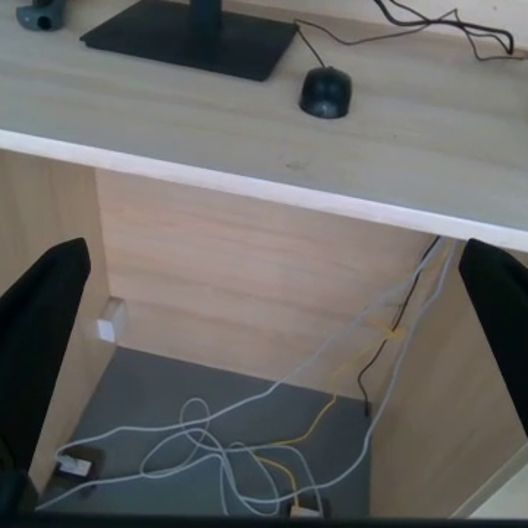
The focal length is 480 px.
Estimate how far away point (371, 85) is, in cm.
53.4
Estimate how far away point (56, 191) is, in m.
0.802
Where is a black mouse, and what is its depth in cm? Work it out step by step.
Location: (326, 88)
Edge pixels: (302, 87), (351, 97)
Size in the image = √((351 − 302)² + (97 − 87)²) = 50 px
True size ≈ 4.8 cm
Distance = focal length × true size / size in the image = 480 × 4.8 / 50 = 46.1 cm
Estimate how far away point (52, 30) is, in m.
0.556
